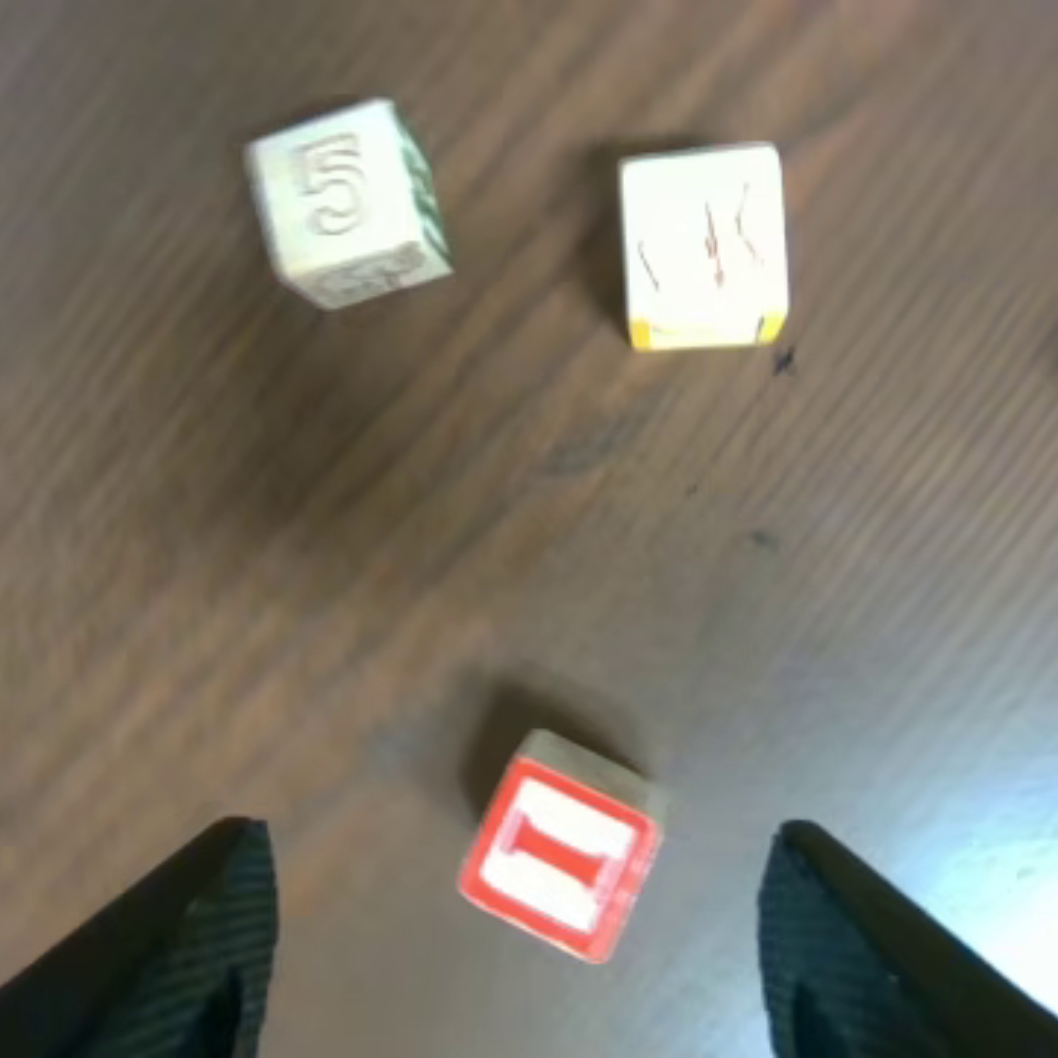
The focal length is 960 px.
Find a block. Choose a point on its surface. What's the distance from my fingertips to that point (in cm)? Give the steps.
Where the fingertips would meet: at (500, 869), depth ≈ 9.5 cm
Block: at (336, 171), depth ≈ 19.0 cm
Ahead = object depth - fingertip depth = 19.0 - 9.5 = 9.5 cm
Right of the fingertips ≈ -3.4 cm
Down from the fingertips ≈ -10.5 cm
Total distance = sqrt(ahead^2 + right^2 + down^2) = sqrt(9.5^2 + (-3.4)^2 + (-10.5)^2) = 14.6 cm
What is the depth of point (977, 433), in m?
0.20
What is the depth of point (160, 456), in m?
0.23
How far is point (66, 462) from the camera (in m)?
0.23
